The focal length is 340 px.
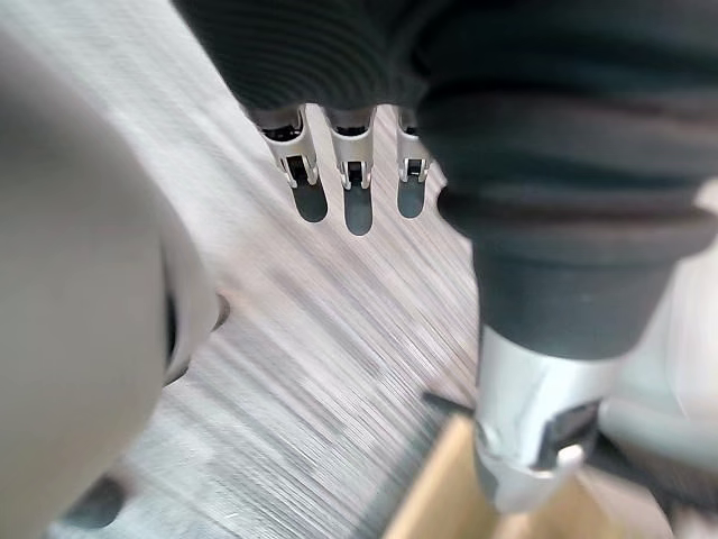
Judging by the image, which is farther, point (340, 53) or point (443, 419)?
point (443, 419)

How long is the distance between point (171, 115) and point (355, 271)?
389 mm

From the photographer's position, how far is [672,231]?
0.052 metres

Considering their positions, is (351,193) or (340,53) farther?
(351,193)

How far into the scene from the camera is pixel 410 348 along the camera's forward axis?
2.351ft

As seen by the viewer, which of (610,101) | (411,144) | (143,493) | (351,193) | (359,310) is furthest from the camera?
(359,310)

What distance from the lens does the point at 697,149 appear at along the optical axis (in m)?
0.046

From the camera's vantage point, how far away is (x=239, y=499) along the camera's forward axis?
526 mm

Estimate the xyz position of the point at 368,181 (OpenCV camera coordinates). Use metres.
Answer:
(0.000, -0.047, 0.160)

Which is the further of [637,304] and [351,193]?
[351,193]

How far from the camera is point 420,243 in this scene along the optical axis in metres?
0.753

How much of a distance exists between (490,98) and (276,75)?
0.048 meters

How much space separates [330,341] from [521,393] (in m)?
0.562

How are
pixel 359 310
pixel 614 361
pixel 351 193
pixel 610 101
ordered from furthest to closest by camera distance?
pixel 359 310 → pixel 351 193 → pixel 614 361 → pixel 610 101

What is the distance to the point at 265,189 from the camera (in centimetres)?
58.3

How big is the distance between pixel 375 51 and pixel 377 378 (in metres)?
0.654

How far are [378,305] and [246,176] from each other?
0.340m

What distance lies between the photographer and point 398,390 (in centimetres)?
69.3

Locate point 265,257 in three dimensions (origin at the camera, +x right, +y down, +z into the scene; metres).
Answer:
(-0.176, -0.037, 0.574)

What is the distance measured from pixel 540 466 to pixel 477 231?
70mm

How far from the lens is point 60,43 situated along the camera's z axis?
45.0 centimetres

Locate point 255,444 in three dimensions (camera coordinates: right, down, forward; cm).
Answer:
(-18.3, 26.5, 54.4)

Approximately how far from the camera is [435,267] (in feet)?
2.532
